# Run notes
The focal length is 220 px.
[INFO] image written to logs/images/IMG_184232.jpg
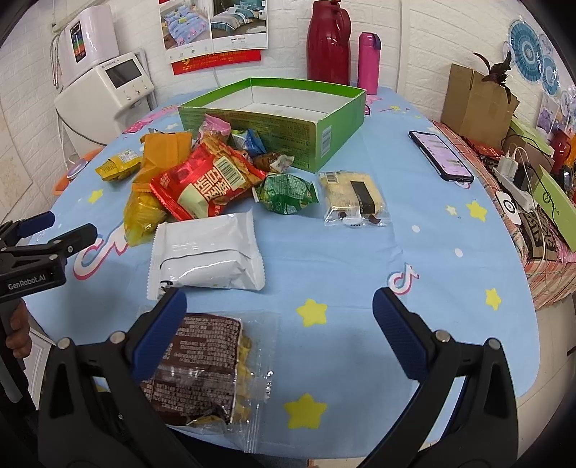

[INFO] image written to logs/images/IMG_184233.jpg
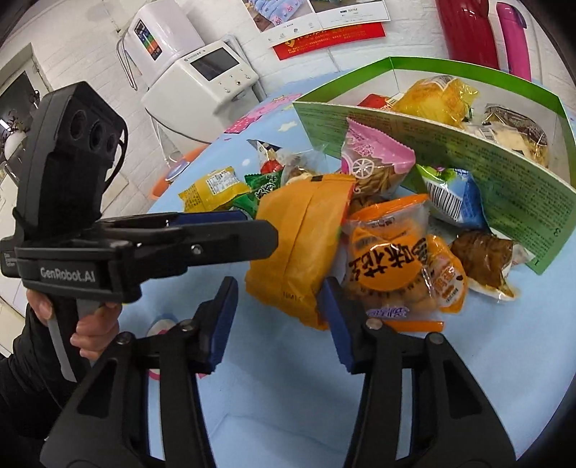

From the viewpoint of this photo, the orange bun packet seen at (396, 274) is 94 millimetres away.
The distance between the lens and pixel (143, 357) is 61 millimetres.
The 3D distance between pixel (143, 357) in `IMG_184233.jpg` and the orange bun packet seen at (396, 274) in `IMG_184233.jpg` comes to 115 millimetres.
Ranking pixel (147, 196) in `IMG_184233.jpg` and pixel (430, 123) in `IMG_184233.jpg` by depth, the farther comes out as pixel (147, 196) in `IMG_184233.jpg`.
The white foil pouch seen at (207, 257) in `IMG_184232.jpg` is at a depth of 159 millimetres.
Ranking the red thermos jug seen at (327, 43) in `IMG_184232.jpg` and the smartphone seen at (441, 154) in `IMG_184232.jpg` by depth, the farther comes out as the red thermos jug.
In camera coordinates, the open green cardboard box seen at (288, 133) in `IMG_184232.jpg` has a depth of 244 millimetres.
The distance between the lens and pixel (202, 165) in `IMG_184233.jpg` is 428 millimetres.
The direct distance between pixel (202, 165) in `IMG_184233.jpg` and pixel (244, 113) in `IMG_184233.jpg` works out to 403 millimetres.
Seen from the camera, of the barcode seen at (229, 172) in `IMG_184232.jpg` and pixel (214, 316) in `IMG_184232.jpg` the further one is the barcode seen at (229, 172) in `IMG_184232.jpg`.
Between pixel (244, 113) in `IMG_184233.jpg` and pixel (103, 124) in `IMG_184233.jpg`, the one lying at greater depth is pixel (244, 113) in `IMG_184233.jpg`.
